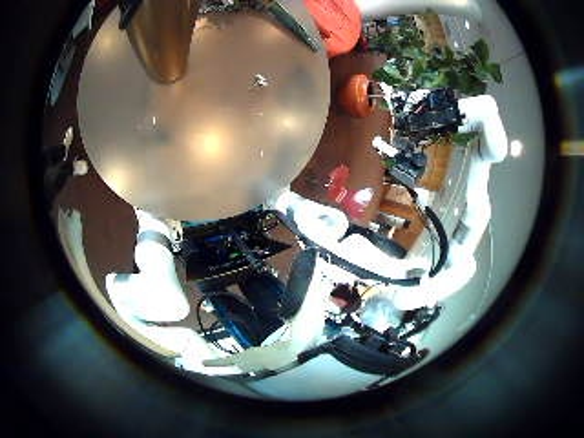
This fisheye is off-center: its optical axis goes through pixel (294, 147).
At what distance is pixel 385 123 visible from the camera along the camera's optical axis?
4.634 metres

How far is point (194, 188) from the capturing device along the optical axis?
0.293 metres

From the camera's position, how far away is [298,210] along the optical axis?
16.66 inches

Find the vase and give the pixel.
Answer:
(161, 33)

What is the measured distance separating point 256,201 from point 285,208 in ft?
0.366

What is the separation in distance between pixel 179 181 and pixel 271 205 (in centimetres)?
32.6

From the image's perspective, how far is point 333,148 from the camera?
2.172 metres

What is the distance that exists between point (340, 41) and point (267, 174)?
5.465 ft

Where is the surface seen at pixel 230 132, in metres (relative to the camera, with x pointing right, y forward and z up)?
(-0.168, 0.346, 0.042)

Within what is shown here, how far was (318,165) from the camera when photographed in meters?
1.958

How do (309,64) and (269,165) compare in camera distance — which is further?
(309,64)

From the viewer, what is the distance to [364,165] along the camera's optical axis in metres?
3.386

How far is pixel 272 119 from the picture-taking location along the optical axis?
17.03 inches

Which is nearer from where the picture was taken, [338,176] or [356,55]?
[338,176]

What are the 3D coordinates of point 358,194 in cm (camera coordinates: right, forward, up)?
(75.5, 148.9, -54.6)

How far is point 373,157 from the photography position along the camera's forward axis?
3899 millimetres

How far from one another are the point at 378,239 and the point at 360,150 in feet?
6.336

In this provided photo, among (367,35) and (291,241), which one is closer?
(291,241)
